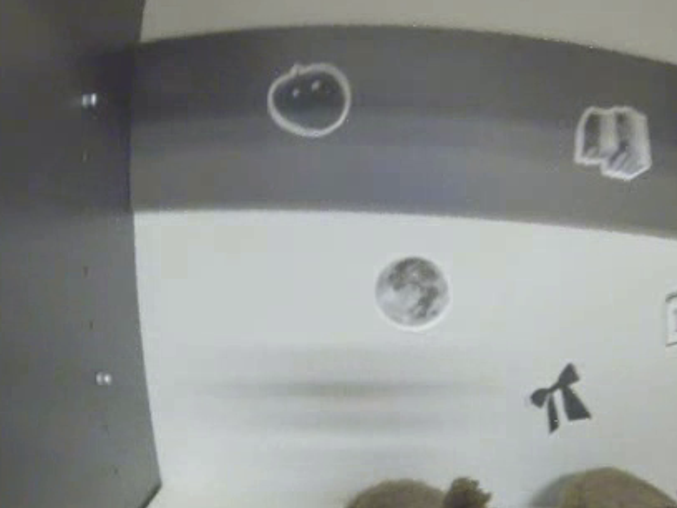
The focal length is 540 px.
Can you tell if point (317, 80) is closer to the camera than point (14, 429)?
No.
If you measured from the camera, would point (48, 223) or point (377, 136) be closer?
Point (48, 223).
Tell me if point (226, 95) is nearer to the camera than 10 cm.
No.
